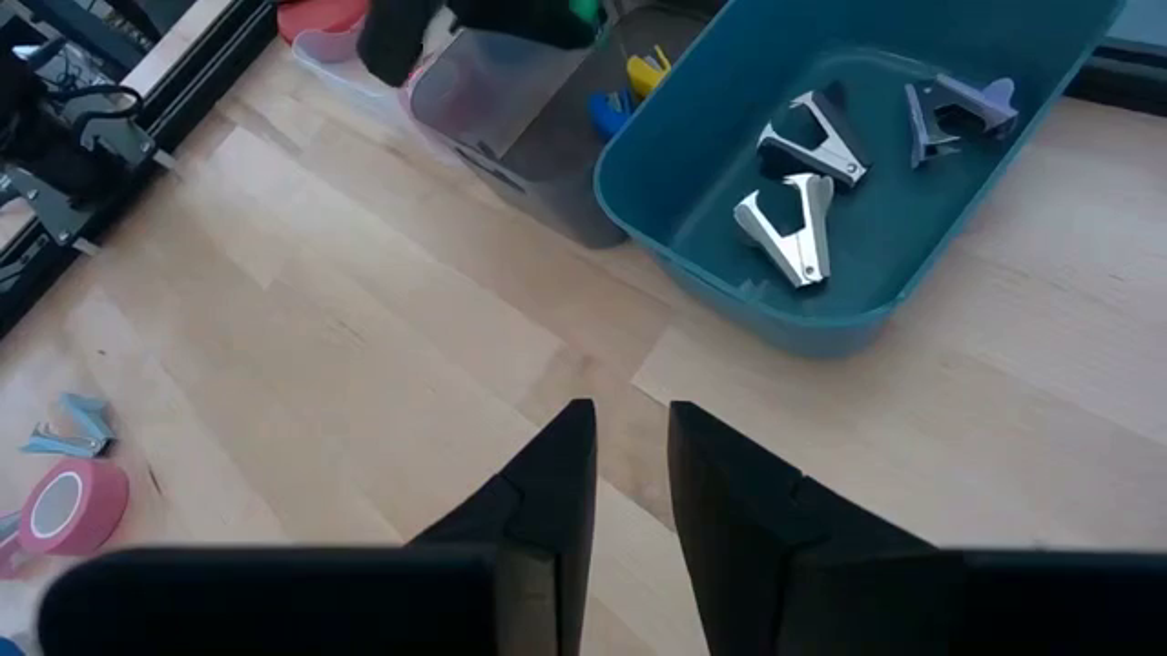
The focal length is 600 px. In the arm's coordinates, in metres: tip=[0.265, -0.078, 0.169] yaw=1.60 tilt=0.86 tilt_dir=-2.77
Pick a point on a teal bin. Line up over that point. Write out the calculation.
Teal bin: at (779, 48)
Where the gripper would land: (755, 531)
Offset right in the image ≈ 0.047 m
Offset up in the image ≈ 0.244 m
Image right, in the arm's axes = (cos(yaw), sin(yaw)) = (cos(1.60), sin(1.60)) = (-0.029, 1.000)
Image up, in the arm's axes = (-sin(yaw), cos(yaw)) = (-1.000, -0.029)
Move = offset right × image right + offset up × image up = 0.047 × (-0.029, 1.000) + 0.244 × (-1.000, -0.029) = (-0.245, 0.040) m
New position = tip + move = (0.265, -0.078) + (-0.245, 0.040) = (0.020, -0.038) m
Distance to move = √((-0.245)² + 0.040²) = 0.248 m
Lined up before moving (within 0.02 m)? 0.248 ≥ 0.02, so no
